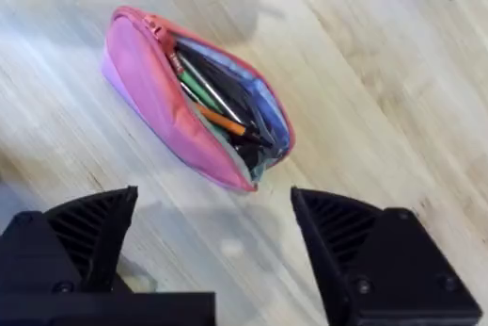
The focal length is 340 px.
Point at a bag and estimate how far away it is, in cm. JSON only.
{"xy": [145, 37], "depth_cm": 31.1}
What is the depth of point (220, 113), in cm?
37.6
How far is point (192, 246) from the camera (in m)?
0.404
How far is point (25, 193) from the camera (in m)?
0.378
